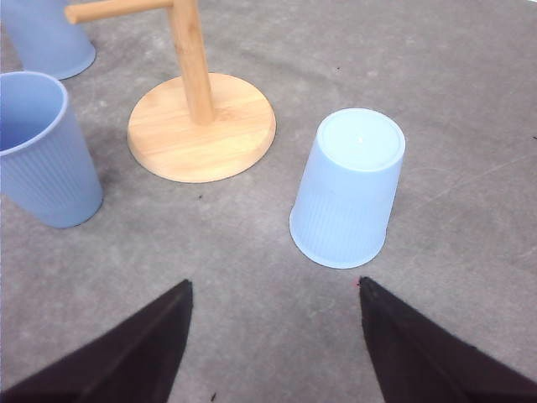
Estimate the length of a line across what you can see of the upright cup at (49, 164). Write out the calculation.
Actual size ≈ 12.4 cm
Edges: (44, 74), (54, 227)
Size in the image = √((54 − 44)² + (227 − 74)²) = 153 px
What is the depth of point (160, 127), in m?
0.378
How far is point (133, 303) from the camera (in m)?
0.291
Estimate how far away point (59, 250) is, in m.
0.315
